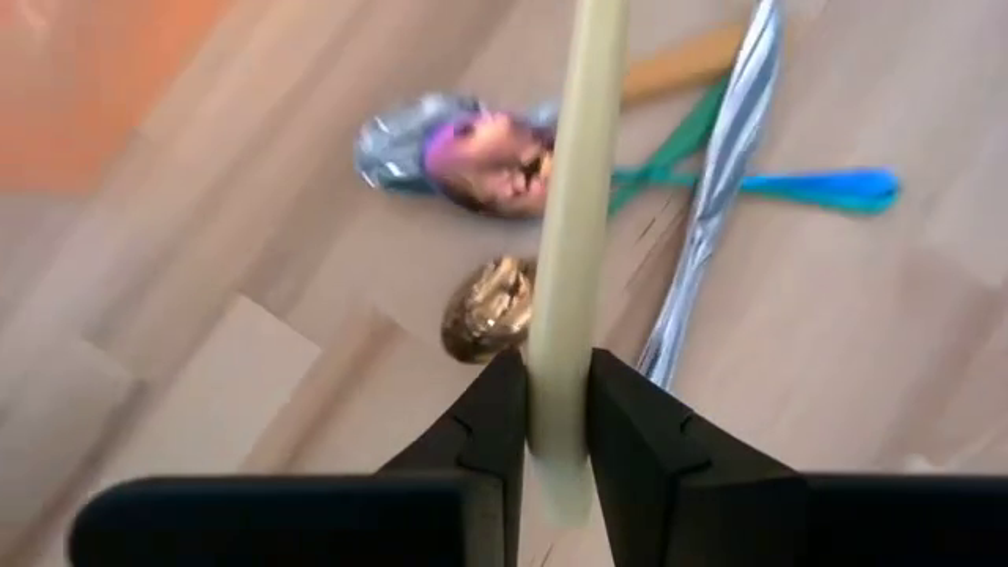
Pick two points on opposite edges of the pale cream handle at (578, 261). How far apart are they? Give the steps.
True size ≈ 1.1 cm
Endpoints: (538, 258), (601, 263)
Apparent size = √((601 − 538)² + (263 − 258)²) = 63 px
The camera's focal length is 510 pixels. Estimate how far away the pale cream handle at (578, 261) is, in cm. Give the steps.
Depth = focal length × true size ÷ apparent size = 510 × 1.1 ÷ 63 = 8.9 cm
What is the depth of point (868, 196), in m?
0.22
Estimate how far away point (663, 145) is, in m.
0.22
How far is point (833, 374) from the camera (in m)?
0.22
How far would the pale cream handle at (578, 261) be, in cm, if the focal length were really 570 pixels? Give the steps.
Depth = focal length × true size ÷ apparent size = 570 × 1.1 ÷ 63 = 10.0 cm
